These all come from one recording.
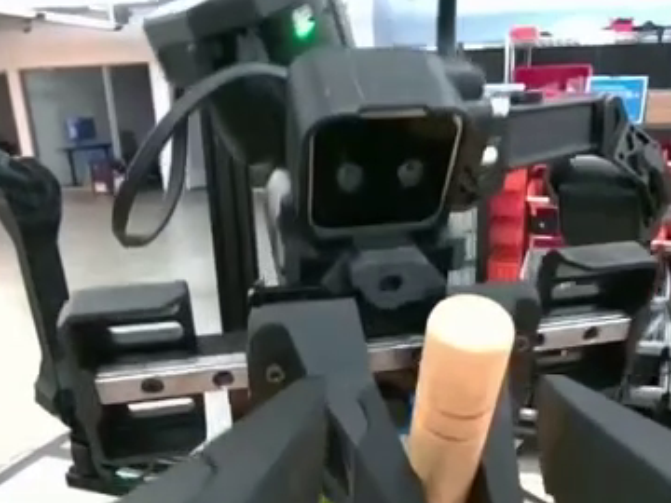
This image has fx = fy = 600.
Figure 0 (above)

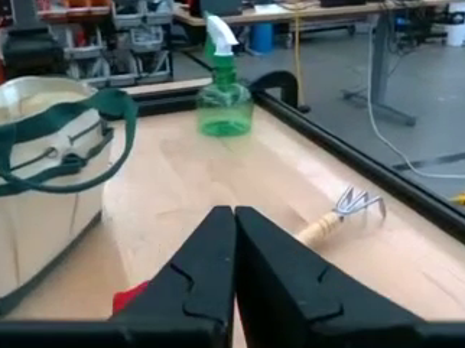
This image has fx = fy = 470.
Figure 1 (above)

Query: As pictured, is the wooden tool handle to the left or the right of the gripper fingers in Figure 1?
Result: Right
